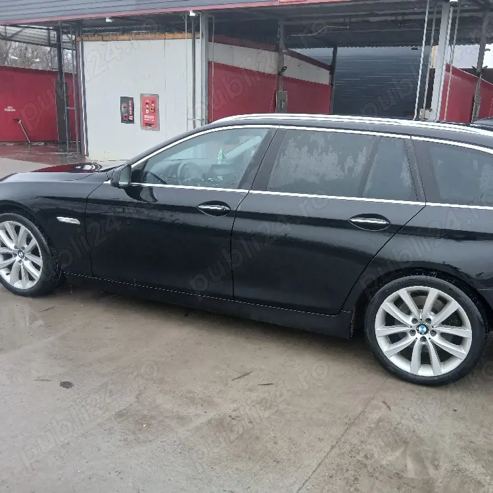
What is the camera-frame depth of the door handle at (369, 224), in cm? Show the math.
Edge pixels: (349, 221), (390, 224)
True span parallel to the image plane ~ 22.1 cm
Span in the image = sqrt((390 - 349)**2 + (224 - 221)**2) = 41 px
Focal length ~ 490 px
Distance = focal length * true span / span in the image = 490 * 22.1 / 41 = 264.1 cm
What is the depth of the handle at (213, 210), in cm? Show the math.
Edge pixels: (197, 206), (230, 211)
True span parallel to the image plane ~ 20.0 cm
Span in the image = sqrt((230 - 197)**2 + (211 - 206)**2) = 33 px
Distance = focal length * true span / span in the image = 490 * 20.0 / 33 = 297.0 cm
